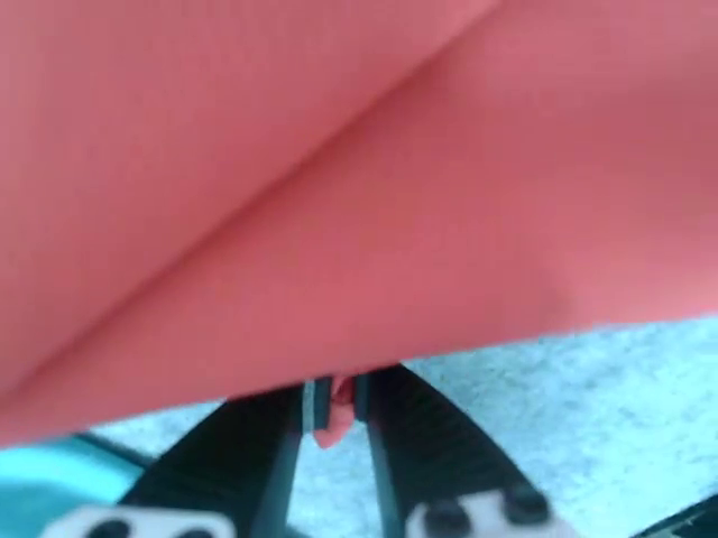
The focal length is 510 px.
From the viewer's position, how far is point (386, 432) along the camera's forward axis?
97 millimetres

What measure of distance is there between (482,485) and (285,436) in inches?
1.49

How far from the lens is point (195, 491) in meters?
0.083

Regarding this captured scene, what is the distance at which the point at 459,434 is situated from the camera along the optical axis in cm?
9.5

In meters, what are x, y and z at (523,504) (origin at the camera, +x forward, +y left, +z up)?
(0.075, -0.026, -0.035)

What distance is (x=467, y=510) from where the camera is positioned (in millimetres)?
73

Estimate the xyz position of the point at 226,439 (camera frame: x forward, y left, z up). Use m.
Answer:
(0.096, 0.023, -0.033)

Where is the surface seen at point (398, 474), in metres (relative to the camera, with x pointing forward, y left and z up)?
(0.085, -0.008, -0.035)

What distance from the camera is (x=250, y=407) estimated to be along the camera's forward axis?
10.7cm

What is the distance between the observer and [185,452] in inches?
3.63

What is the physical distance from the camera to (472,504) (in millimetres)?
74

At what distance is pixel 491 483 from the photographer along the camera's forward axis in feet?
0.269

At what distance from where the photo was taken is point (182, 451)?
0.304 feet
